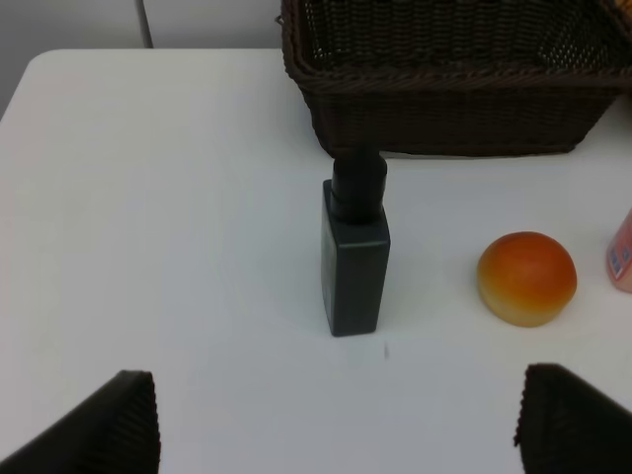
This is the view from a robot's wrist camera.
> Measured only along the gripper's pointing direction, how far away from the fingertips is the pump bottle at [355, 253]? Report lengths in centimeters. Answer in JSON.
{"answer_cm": 21.0}
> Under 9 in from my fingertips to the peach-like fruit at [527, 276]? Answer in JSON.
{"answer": false}
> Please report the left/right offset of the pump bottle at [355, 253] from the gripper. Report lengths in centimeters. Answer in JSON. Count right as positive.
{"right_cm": 1.8}
